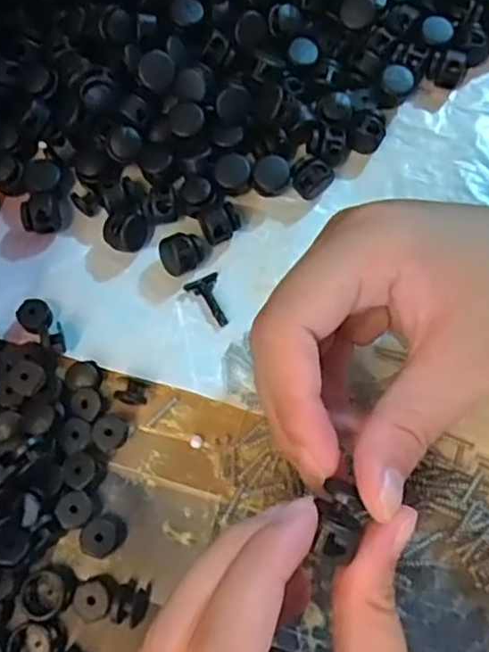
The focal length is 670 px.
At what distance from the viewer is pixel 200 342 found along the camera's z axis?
10.88 inches

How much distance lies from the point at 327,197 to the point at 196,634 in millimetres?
195

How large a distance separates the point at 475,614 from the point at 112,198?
21.3 centimetres

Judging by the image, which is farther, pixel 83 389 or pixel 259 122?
pixel 259 122

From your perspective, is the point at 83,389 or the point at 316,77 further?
the point at 316,77

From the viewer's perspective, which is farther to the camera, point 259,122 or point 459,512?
point 259,122

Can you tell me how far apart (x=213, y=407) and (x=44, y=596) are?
0.09 metres

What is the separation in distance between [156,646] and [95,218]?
0.18 meters

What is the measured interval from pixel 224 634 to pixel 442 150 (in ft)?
0.77

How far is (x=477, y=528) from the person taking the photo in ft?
0.82

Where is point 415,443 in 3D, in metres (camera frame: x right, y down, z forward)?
(0.047, 0.032, 0.188)

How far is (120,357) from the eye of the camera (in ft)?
0.90

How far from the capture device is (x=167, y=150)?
293 mm

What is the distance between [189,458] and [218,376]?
34mm

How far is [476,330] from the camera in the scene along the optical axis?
193 millimetres

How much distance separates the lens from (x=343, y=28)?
303 mm

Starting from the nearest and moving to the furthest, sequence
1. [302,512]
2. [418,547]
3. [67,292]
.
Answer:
[302,512] → [418,547] → [67,292]

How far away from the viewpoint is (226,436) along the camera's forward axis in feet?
0.87

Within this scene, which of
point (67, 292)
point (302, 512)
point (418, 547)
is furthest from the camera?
point (67, 292)

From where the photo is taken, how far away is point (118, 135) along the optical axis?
284 millimetres

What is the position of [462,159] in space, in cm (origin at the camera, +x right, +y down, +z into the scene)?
(9.8, -7.6, 30.4)

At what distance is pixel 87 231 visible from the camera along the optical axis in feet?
0.96

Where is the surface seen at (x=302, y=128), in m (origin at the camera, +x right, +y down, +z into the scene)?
(0.026, -0.088, 0.296)
